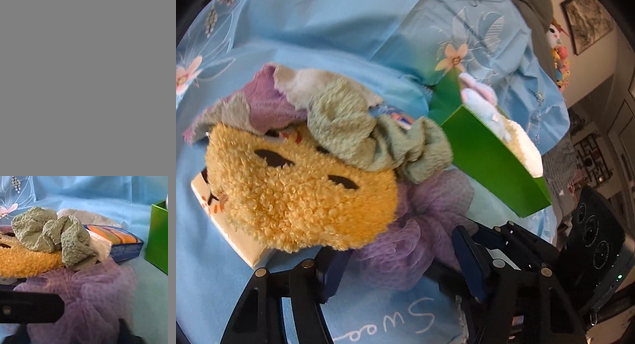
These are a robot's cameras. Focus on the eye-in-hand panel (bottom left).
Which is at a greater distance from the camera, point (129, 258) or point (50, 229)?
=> point (129, 258)
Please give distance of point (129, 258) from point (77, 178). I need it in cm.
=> 25.3 cm
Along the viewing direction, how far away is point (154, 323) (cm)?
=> 12.8 cm
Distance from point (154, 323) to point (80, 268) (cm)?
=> 8.4 cm
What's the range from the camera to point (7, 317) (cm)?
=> 7.2 cm
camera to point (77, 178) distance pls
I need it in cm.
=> 34.1 cm
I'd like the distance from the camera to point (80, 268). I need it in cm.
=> 14.0 cm
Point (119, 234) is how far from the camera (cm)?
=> 16.7 cm
